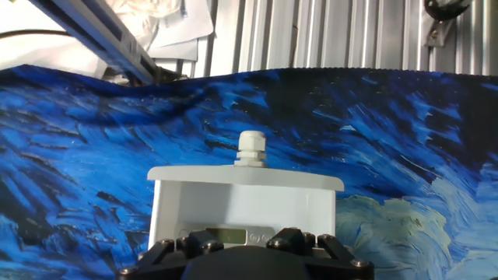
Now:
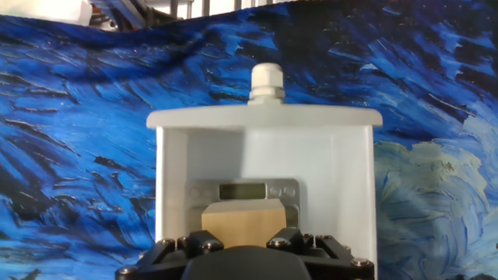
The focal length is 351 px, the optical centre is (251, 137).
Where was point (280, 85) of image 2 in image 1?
[262, 149]
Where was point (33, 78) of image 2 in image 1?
[49, 118]
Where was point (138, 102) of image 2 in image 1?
[140, 145]
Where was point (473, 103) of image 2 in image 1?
[440, 167]
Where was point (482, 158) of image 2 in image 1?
[448, 217]
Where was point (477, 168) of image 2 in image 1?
[442, 226]
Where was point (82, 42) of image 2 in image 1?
[96, 90]
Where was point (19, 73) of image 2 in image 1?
[37, 113]
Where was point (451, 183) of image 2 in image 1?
[418, 238]
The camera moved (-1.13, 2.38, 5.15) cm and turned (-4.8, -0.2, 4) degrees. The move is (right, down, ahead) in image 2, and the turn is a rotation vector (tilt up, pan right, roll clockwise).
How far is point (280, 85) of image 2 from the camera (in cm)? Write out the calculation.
Same point in image 1: (262, 149)
Lens distortion: small
Without the rotation = (262, 149) rotated by (4.8, 0.2, -4) degrees = (263, 119)
Shift in y = 119 − 85 = 34 px
Pixels from centre = 119 − 137 = -18 px
Depth = (focal length × move down − pixels from centre × move ahead) ÷ shift = (351 × 2.38 − (-18) × 5.15) ÷ 34 = (835.38 − (-92.7)) ÷ 34 = 928.08 ÷ 34 = 27.3 cm
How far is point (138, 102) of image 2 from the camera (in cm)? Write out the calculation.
Same point in image 1: (140, 145)
Lens distortion: small
Without the rotation = (140, 145) rotated by (4.8, 0.2, -4) degrees = (141, 123)
Shift in y = 123 − 102 = 21 px
Pixels from centre = 123 − 137 = -14 px
Depth = (focal length × move down − pixels from centre × move ahead) ÷ shift = (351 × 2.38 − (-14) × 5.15) ÷ 21 = (835.38 − (-72.1)) ÷ 21 = 907.48 ÷ 21 = 43.2 cm
